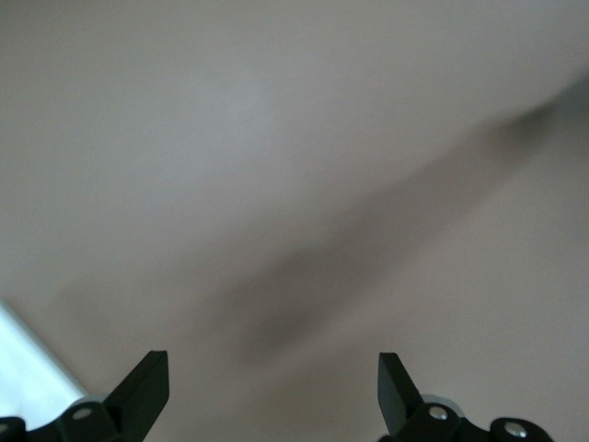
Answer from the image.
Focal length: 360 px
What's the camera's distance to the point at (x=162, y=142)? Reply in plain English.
Seen from the camera, the point at (x=162, y=142) lies at a depth of 38.8 centimetres.
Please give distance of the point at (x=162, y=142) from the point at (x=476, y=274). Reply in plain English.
As the crow flies, the point at (x=162, y=142) to the point at (x=476, y=274) is 42.1 centimetres.
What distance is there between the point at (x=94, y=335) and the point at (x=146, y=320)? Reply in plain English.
A string stretched from the point at (x=94, y=335) to the point at (x=146, y=320) would measure 6.1 centimetres.
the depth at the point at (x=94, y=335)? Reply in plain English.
Along the camera's viewing axis, the point at (x=94, y=335) is 41.1 centimetres out.
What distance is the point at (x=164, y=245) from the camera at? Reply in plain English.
In camera coordinates, the point at (x=164, y=245) has a depth of 40.6 centimetres.
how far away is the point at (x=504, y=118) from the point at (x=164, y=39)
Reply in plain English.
From the point at (x=164, y=39) to the point at (x=504, y=118) it is 40.6 centimetres.
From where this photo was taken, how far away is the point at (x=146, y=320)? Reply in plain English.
Measured from the camera, the point at (x=146, y=320) is 41.7 centimetres away.
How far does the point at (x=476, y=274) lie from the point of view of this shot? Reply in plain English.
Seen from the camera, the point at (x=476, y=274) lies at a depth of 46.7 centimetres.
